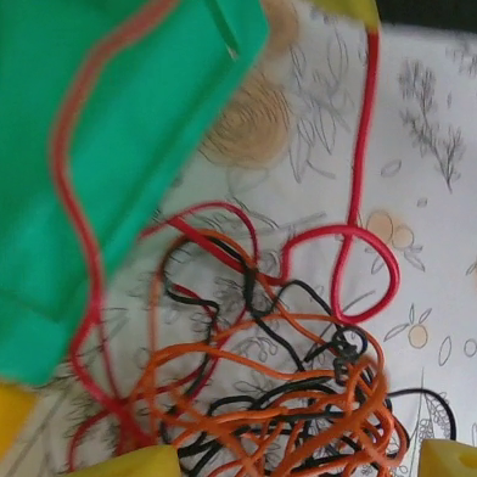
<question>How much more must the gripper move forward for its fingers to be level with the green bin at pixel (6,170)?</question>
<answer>Looks like 74 millimetres.</answer>
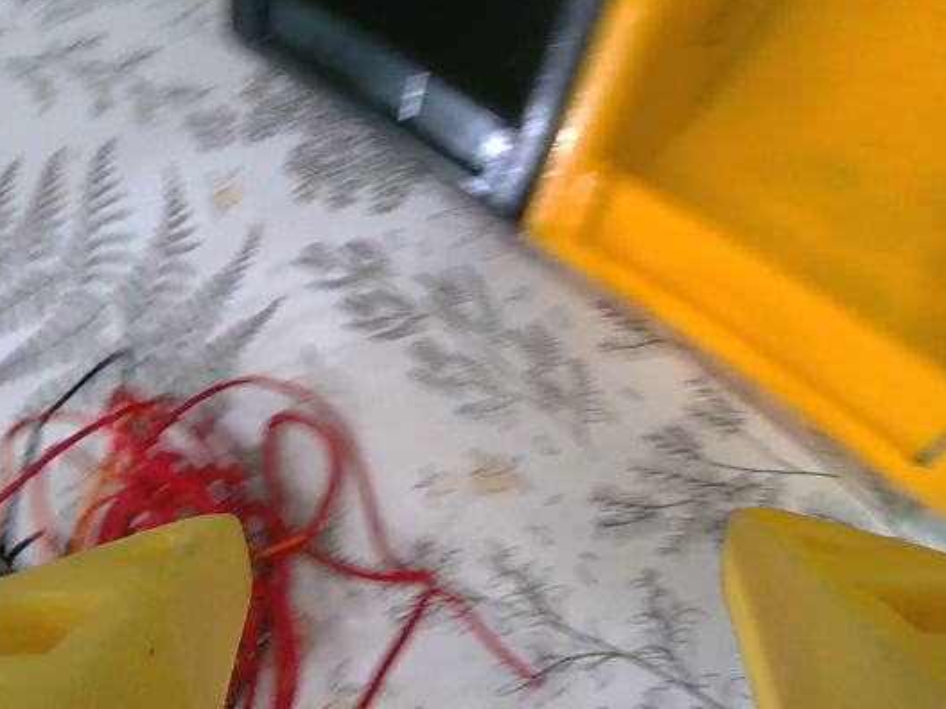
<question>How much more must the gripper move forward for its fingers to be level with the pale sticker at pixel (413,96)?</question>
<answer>Looks like 128 millimetres.</answer>
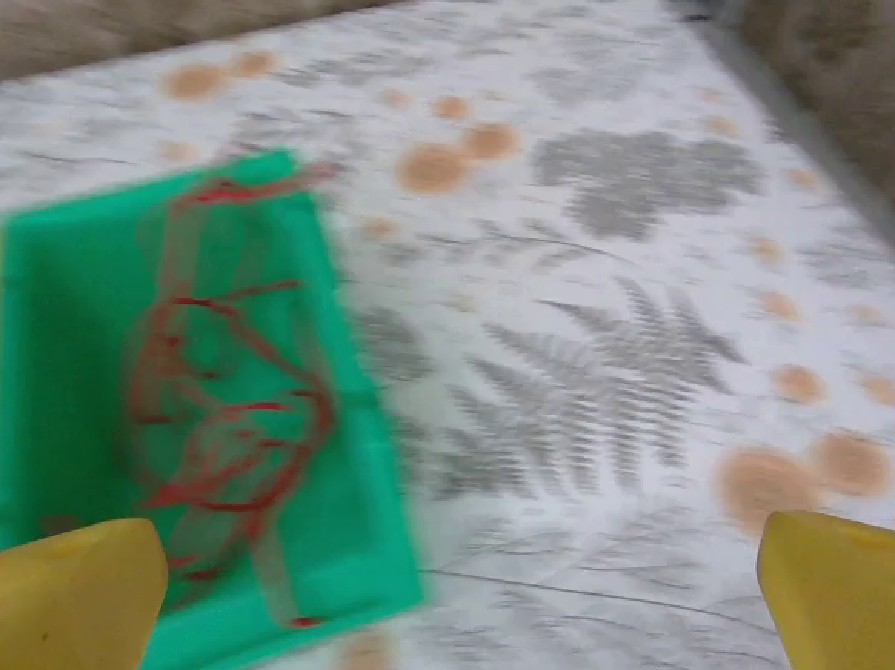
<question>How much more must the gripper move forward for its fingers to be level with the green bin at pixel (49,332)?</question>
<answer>Looks like 138 millimetres.</answer>
